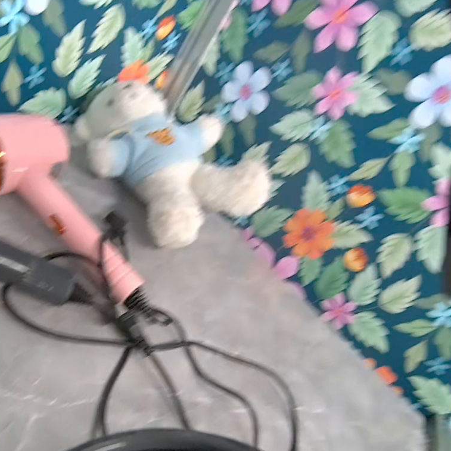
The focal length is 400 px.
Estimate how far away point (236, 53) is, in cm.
71.2
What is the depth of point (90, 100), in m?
0.624
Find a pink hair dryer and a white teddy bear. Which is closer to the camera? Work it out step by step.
Pink hair dryer: at (7, 151), depth ≈ 38.1 cm
White teddy bear: at (150, 151), depth ≈ 56.7 cm
Comparison: 38.1 < 56.7
Closer to the camera: pink hair dryer
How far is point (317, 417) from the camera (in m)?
0.491
